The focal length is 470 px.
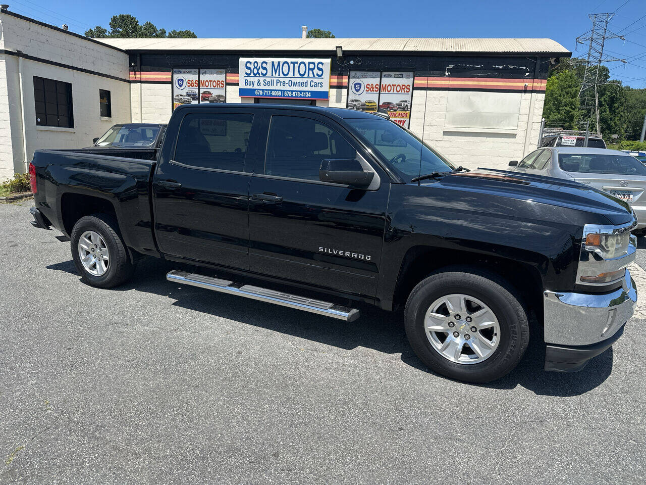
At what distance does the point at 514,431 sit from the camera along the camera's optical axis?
295 cm

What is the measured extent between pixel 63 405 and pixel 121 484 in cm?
95

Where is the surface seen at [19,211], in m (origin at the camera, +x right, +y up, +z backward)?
(-6.50, 0.65, -10.06)

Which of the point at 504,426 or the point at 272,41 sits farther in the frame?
the point at 272,41

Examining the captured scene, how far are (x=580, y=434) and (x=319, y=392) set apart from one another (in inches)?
66.3

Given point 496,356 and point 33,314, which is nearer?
point 496,356

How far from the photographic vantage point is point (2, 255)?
6.54 metres

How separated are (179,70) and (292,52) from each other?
16.3 ft

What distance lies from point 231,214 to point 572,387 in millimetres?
3092

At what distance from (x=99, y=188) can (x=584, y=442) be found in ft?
15.8

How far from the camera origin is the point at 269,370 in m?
3.60

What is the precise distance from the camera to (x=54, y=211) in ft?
17.6

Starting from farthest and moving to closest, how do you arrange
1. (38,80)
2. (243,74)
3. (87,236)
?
(243,74) → (38,80) → (87,236)

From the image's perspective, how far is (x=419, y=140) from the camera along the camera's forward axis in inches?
183

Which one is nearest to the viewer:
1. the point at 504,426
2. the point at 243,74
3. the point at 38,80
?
the point at 504,426

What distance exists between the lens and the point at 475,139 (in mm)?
16797

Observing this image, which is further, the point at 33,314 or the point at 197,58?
the point at 197,58

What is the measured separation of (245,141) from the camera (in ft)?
14.1

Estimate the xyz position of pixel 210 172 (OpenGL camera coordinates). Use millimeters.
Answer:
(-1054, 658, -4391)

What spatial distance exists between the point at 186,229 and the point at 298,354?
65.1 inches

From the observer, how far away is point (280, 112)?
4.18 metres

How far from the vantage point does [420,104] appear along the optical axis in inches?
674

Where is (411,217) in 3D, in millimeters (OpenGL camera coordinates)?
(657, 185, -3486)
